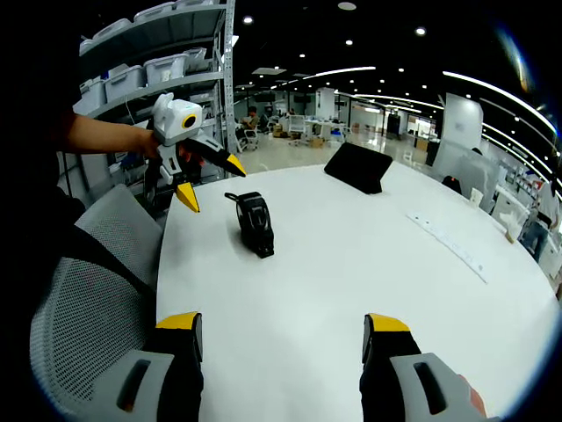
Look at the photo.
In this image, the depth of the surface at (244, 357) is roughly 0.170 m.
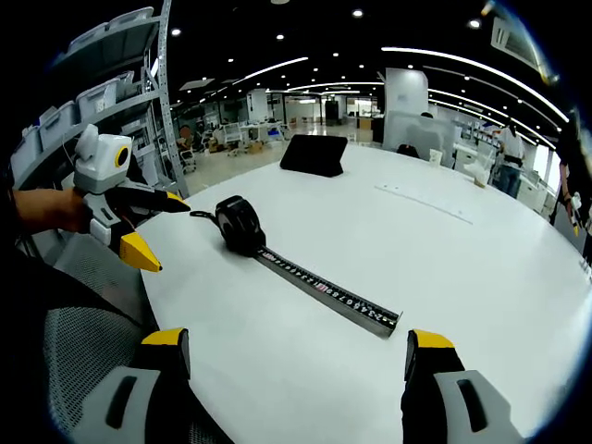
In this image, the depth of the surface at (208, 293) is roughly 0.250 m.
